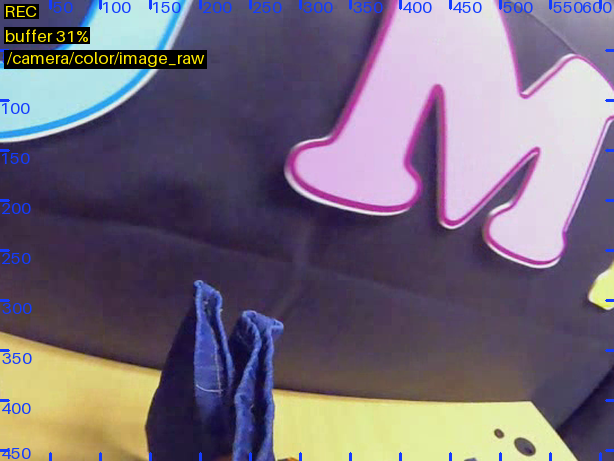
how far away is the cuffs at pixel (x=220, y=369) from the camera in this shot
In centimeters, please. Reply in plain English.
Its depth is about 12.3 cm.
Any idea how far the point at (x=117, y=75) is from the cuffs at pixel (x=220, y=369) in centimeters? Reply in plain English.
About 24.0 cm apart.
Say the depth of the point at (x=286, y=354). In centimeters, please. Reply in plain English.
Estimated at 39.8 cm.
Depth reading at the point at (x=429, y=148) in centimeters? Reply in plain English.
I'd say 28.0 cm.
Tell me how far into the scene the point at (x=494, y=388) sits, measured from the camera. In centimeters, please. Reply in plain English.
It's about 51.0 cm away.
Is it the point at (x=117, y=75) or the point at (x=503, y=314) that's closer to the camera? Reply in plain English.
I'd say the point at (x=117, y=75).
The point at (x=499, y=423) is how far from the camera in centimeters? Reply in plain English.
It's 49.3 cm away.
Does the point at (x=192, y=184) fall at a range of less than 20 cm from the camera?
no
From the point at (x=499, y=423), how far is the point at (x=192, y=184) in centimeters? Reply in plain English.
They're about 64.4 cm apart.
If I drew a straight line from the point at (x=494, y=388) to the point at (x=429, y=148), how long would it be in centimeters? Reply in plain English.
Around 49.3 cm.
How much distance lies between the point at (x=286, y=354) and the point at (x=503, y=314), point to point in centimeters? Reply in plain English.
It's about 27.7 cm.
